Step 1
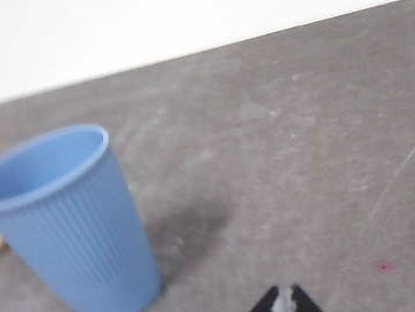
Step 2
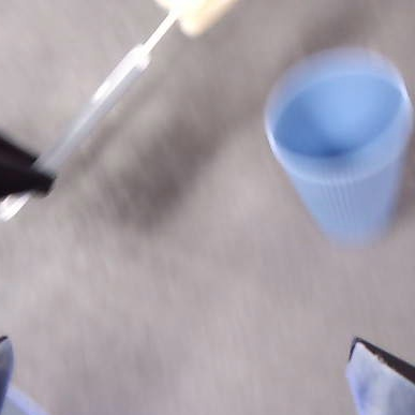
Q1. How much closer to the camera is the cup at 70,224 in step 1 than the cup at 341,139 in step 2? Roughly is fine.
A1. 6 centimeters.

